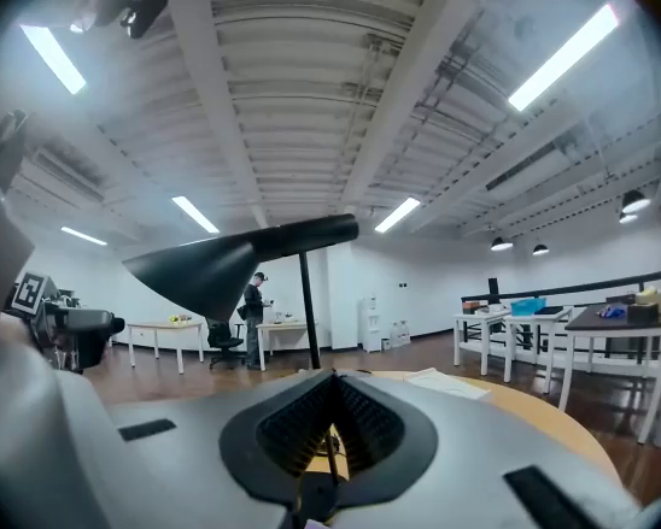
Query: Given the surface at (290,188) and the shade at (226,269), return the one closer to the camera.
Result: The shade at (226,269) is closest.
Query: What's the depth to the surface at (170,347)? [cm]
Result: It's about 313.9 cm away.
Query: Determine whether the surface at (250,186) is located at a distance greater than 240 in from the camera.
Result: No.
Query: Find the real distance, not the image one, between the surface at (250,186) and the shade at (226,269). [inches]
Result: ~111.6 in
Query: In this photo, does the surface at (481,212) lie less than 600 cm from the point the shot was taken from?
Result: Yes.
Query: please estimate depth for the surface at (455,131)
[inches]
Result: Somewhere near 67.8 in.
